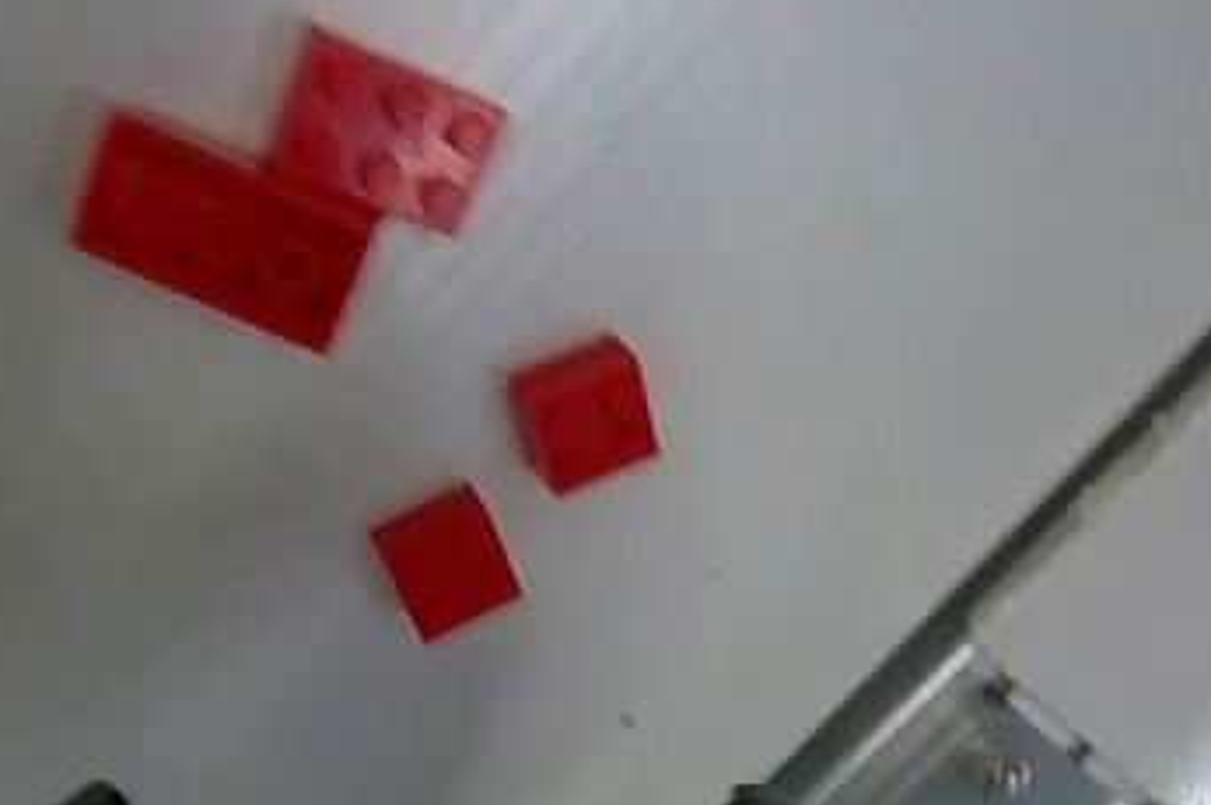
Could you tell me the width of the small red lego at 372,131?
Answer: 0.6 inches.
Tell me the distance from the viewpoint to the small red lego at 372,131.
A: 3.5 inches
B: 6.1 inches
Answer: B
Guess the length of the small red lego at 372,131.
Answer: 0.9 inches.
